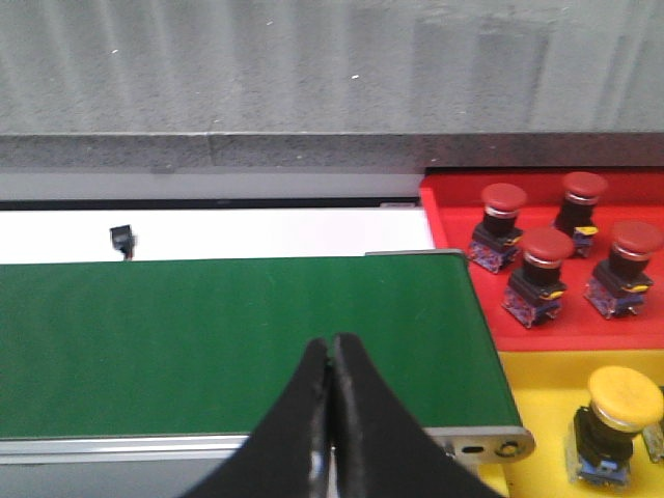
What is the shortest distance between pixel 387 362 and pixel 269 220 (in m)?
0.28

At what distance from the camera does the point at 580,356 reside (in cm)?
36.6

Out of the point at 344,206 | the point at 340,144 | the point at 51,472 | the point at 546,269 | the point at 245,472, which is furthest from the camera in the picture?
the point at 344,206

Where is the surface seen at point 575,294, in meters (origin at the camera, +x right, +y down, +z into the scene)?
(0.217, 0.050, 0.452)

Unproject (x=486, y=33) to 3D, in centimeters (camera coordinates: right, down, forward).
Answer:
(23.7, -30.6, 77.4)

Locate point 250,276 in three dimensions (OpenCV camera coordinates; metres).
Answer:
(-0.058, 0.029, 0.377)

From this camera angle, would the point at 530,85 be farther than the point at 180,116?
Yes

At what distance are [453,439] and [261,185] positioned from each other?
14.69 inches

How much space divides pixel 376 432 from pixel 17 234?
579 mm

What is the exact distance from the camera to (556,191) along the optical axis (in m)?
0.55

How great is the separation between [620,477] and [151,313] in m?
0.31

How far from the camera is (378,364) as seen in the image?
1.019 feet

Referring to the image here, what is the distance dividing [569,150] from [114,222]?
482mm

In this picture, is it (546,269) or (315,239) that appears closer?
(546,269)

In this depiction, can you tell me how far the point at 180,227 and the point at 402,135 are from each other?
0.834 ft

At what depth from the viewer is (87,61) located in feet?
2.26

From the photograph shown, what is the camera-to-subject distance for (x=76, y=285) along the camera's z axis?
37.2 centimetres

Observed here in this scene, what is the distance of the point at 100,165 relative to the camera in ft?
1.75

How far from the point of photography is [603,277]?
0.42m

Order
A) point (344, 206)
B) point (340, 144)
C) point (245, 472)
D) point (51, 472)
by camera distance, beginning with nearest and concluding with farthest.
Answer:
point (245, 472) → point (51, 472) → point (340, 144) → point (344, 206)

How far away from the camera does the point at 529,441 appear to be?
0.27 metres

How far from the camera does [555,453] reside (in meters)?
0.33

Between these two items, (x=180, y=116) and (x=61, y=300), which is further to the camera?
(x=180, y=116)
